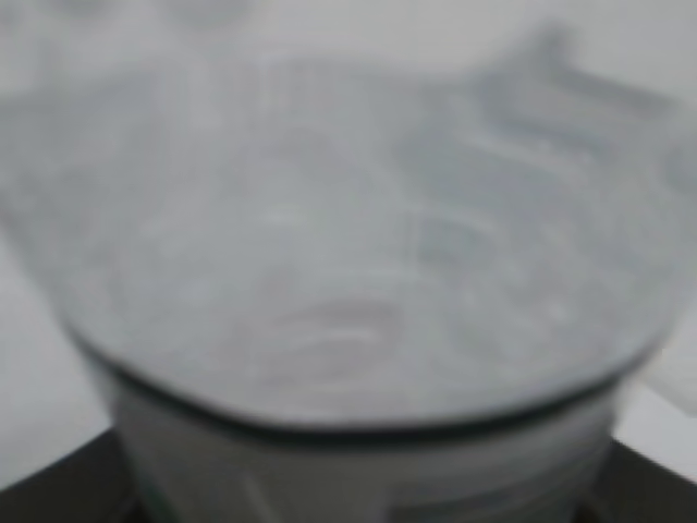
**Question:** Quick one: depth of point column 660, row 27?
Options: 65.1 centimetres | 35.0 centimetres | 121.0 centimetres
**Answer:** 35.0 centimetres

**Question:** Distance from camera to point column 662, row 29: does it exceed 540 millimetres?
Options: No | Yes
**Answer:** No

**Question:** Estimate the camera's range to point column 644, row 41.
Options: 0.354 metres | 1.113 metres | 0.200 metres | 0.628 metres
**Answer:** 0.354 metres

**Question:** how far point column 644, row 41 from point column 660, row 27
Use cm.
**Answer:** 1.2 centimetres

